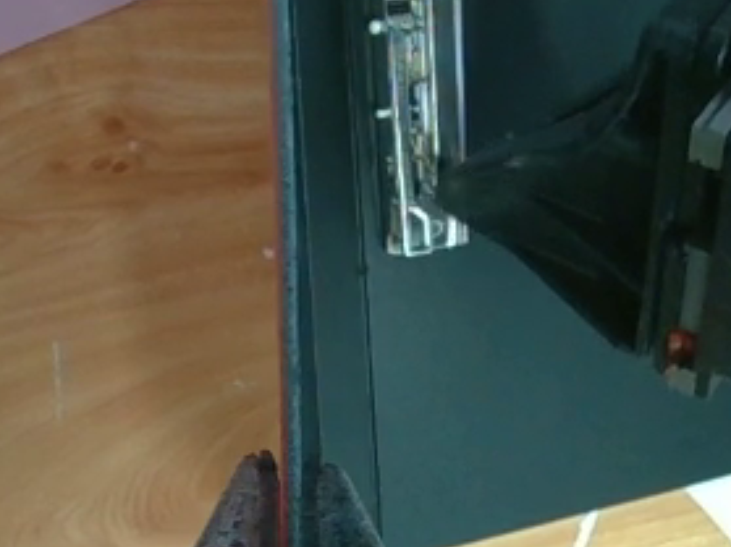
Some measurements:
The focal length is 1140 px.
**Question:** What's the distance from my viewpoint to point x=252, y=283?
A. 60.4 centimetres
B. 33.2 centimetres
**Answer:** B

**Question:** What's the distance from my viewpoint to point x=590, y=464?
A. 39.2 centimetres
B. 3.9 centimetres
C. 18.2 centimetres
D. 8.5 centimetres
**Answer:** A

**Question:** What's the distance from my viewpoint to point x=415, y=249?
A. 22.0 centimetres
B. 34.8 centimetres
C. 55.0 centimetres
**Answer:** B

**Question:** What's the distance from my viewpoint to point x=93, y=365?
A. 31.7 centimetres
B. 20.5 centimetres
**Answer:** A

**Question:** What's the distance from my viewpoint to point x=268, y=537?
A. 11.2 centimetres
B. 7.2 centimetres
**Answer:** A

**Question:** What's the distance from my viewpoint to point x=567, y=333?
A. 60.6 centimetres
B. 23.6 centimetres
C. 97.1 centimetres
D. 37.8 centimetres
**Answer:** D

